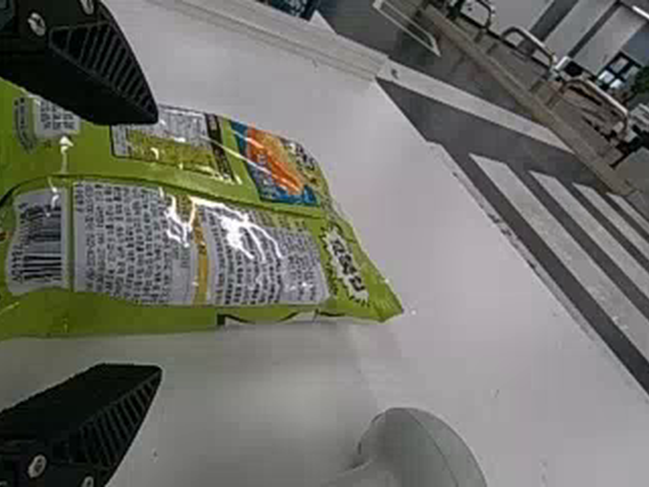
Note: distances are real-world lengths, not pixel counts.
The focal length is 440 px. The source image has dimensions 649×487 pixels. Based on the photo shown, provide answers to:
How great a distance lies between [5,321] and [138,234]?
6.2 cm

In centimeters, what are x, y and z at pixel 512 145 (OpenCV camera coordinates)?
(184.5, -97.2, 434.1)

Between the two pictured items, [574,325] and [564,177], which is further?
[564,177]

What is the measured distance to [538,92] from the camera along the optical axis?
6.851 metres

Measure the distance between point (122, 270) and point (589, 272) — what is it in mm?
3347

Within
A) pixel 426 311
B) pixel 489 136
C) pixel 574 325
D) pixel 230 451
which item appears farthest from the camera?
pixel 489 136

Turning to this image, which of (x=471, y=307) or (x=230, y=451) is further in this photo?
(x=471, y=307)

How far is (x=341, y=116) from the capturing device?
0.554 meters

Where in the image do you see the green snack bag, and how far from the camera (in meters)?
(218, 248), 0.217 meters

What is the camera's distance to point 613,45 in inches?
449.18

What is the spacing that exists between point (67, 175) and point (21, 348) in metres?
0.078

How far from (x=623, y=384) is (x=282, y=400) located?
385mm

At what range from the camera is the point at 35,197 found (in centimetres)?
18.4

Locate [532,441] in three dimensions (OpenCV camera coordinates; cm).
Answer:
(14.9, 14.2, 31.7)

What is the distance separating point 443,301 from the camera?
0.382 m

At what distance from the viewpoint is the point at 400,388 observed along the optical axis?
0.285m

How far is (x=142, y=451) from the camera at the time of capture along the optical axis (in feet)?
0.600

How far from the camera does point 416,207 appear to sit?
0.482 m
